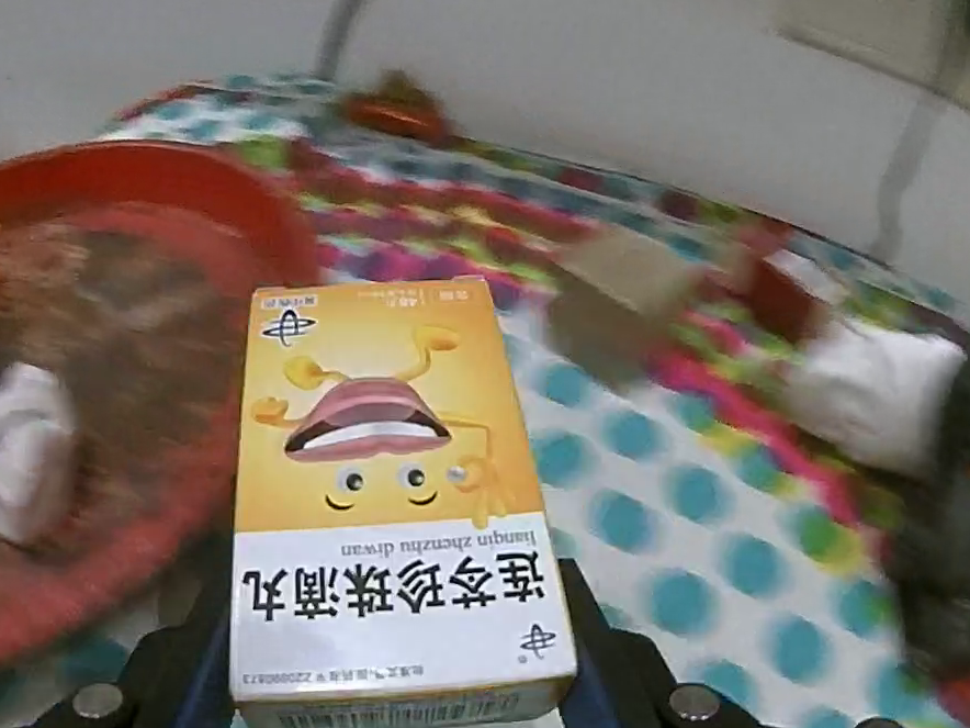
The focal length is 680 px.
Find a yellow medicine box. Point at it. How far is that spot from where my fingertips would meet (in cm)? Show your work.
Where the fingertips would meet: pixel (398, 576), depth ≈ 12.9 cm
Yellow medicine box: pixel (388, 500), depth ≈ 10.8 cm
Ahead = object depth - fingertip depth = 10.8 - 12.9 = -2.1 cm
Right of the fingertips ≈ -0.2 cm
Down from the fingertips ≈ -1.9 cm
Distance = √(ahead² + right² + down²) = √((-2.1)² + (-0.2)² + (-1.9)²) = 2.8 cm
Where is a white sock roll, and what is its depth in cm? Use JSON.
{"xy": [871, 394], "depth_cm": 21.0}
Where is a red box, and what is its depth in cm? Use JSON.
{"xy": [775, 279], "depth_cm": 27.6}
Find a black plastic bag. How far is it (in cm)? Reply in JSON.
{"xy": [954, 511], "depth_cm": 16.9}
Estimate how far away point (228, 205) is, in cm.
34.1
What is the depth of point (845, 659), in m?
0.176
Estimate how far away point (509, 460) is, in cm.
11.3
